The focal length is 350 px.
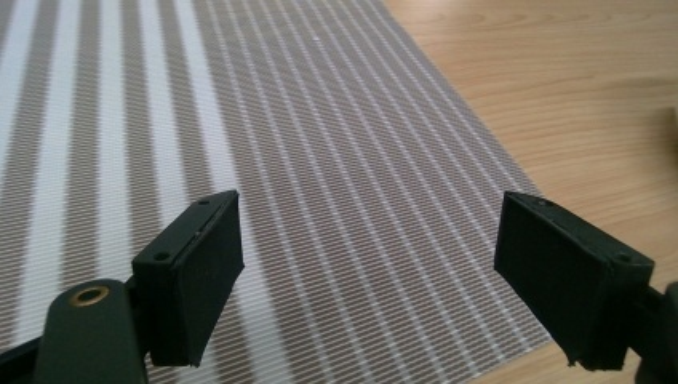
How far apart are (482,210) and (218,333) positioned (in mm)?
132

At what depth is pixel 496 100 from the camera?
235 mm

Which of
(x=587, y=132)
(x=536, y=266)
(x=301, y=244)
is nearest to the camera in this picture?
(x=536, y=266)

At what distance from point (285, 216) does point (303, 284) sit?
0.032 metres

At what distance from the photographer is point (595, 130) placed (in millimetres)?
232

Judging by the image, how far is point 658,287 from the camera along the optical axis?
0.162 meters

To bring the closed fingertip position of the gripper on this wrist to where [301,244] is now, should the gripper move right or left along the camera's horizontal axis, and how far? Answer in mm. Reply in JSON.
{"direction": "left", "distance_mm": 26}

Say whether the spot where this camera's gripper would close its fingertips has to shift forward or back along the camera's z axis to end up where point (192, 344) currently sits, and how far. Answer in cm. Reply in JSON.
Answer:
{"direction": "back", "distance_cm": 4.5}

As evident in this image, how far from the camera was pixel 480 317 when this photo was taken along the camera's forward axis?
141 millimetres

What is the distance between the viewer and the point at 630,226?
18.4 cm

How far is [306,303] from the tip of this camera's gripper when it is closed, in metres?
0.046

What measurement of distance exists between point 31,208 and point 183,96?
86 mm

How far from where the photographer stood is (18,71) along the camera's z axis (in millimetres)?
180

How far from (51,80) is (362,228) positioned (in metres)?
0.179

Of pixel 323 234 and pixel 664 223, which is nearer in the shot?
pixel 323 234

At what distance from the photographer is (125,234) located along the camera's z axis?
0.138 meters

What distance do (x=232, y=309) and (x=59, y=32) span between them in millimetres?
201

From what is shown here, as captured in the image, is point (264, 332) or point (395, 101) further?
point (395, 101)

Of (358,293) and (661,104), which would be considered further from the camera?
(661,104)

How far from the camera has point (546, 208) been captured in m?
0.085

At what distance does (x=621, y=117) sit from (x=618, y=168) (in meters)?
0.061

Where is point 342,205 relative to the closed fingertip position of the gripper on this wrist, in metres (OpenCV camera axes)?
(-0.008, -0.001, 0.050)

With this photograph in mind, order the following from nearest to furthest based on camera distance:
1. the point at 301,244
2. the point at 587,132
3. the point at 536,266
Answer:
the point at 536,266
the point at 301,244
the point at 587,132

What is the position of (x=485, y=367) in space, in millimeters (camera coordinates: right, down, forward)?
(55, 66, 130)

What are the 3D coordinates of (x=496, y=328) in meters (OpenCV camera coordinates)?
(0.063, 0.055, 0.139)

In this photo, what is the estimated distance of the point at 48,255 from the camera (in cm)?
12.9

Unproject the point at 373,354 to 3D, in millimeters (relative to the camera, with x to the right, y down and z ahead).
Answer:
(12, 59, 126)
